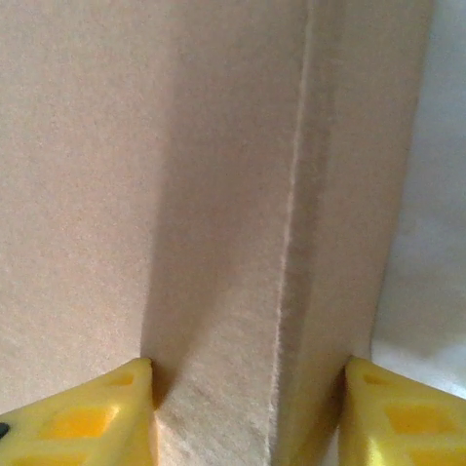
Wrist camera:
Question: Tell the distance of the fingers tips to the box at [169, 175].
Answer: roughly 53mm

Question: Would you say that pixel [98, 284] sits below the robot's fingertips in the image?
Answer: no

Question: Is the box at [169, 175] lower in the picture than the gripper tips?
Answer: no

